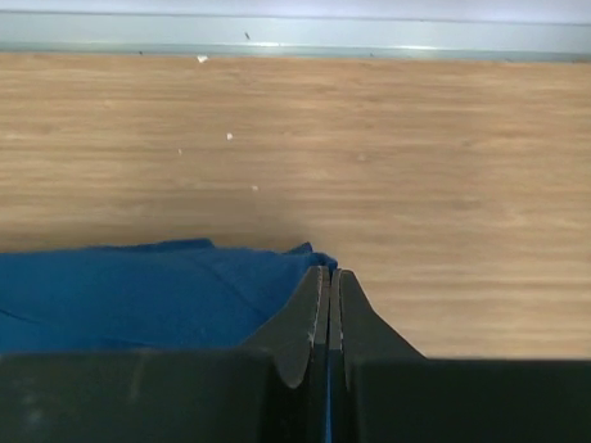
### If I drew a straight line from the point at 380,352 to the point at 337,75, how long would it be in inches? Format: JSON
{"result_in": 10.7}

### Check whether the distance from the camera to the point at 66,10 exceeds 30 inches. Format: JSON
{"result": false}

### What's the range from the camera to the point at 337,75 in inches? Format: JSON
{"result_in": 12.9}

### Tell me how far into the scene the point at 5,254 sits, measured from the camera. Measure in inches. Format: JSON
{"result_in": 12.2}

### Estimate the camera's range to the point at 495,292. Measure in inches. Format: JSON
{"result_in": 11.7}

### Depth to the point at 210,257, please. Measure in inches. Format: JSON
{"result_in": 11.2}

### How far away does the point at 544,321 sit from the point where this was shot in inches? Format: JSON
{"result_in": 11.5}

